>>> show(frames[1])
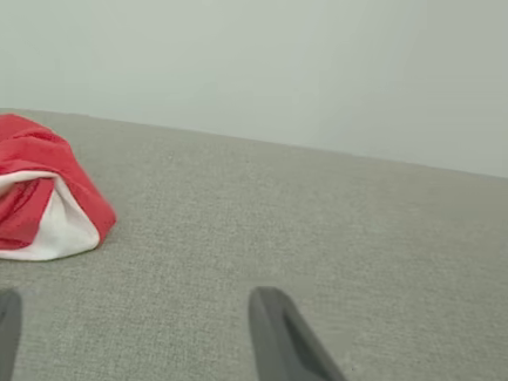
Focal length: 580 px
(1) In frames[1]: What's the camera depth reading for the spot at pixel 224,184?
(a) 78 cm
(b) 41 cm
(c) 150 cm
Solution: b
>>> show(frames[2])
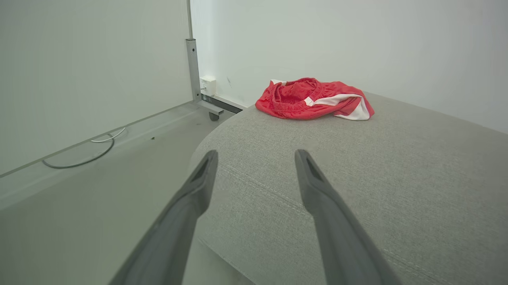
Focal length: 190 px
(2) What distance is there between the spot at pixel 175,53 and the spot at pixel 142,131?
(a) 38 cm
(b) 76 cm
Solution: a
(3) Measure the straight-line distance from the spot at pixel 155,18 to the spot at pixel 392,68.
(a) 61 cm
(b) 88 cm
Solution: b
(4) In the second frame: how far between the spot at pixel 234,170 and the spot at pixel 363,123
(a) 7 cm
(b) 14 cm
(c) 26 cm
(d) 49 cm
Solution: c
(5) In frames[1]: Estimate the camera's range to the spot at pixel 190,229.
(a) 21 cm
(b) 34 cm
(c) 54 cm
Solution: b
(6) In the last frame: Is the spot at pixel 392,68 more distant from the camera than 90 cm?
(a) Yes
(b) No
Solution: b
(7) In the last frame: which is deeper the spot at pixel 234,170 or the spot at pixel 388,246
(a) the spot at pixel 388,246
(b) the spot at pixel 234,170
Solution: b
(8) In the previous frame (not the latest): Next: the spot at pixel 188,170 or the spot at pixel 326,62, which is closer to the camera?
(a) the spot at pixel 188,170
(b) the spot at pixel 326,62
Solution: a
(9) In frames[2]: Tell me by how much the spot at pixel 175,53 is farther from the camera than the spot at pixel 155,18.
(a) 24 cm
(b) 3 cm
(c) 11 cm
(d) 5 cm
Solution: c
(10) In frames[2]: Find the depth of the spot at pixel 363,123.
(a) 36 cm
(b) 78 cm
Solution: a
